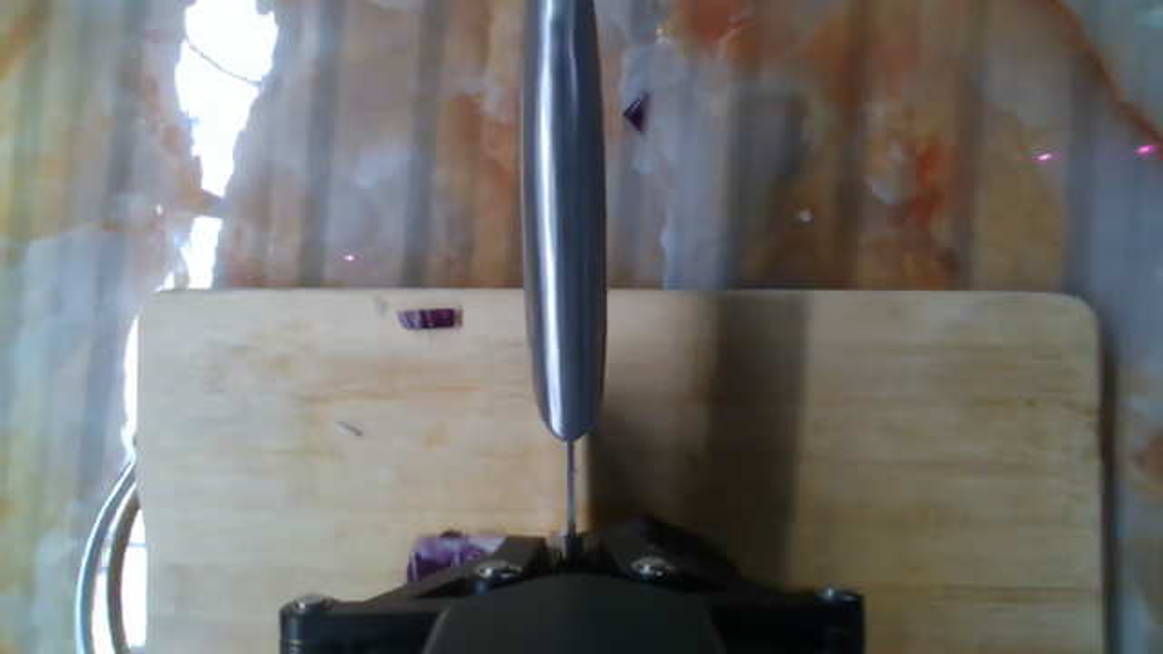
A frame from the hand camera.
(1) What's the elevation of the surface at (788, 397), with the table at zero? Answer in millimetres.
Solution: 18
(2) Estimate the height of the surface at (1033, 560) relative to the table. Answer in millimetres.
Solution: 17
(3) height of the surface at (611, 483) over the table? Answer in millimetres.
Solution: 18
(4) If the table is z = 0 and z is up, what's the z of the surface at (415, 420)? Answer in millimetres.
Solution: 19
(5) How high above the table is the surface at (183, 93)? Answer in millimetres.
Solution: 0
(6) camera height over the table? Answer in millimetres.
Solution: 303
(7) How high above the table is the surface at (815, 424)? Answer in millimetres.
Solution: 18
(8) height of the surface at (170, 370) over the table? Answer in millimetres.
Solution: 20
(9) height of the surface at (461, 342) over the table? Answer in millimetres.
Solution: 19
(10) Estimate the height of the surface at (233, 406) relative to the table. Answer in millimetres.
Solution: 20
